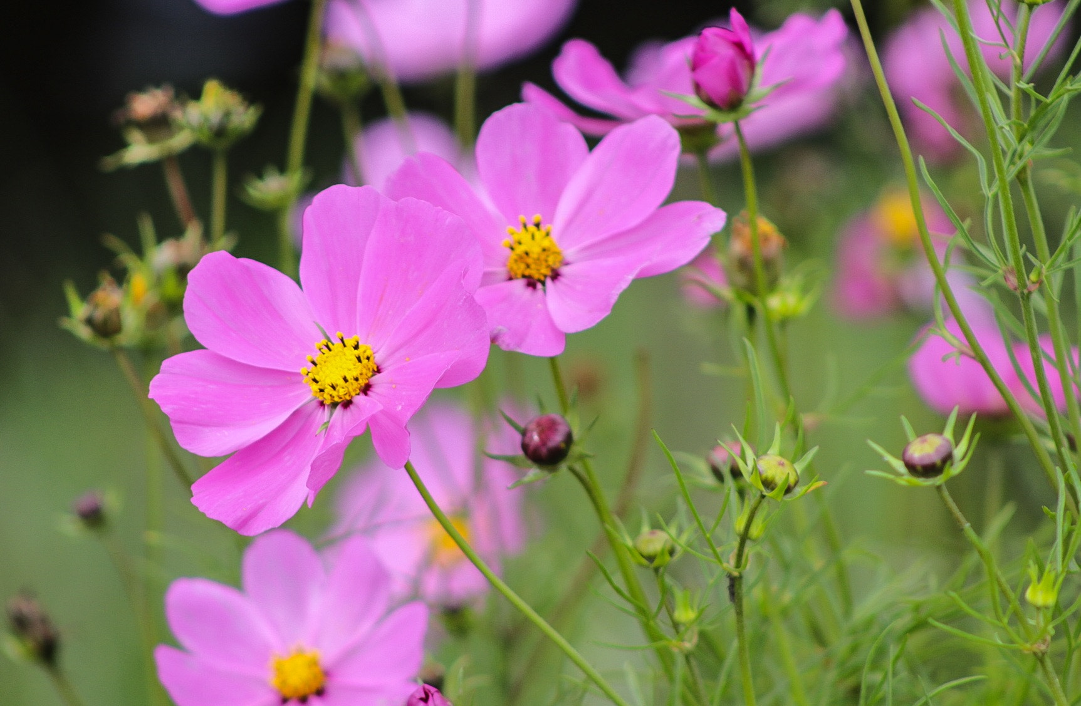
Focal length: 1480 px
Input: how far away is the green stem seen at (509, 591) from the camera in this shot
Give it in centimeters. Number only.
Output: 25.5
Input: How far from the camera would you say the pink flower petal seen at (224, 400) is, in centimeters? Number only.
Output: 29.0
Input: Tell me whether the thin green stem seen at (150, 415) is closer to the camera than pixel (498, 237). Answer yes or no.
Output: No.
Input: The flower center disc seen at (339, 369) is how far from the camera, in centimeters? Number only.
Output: 29.1
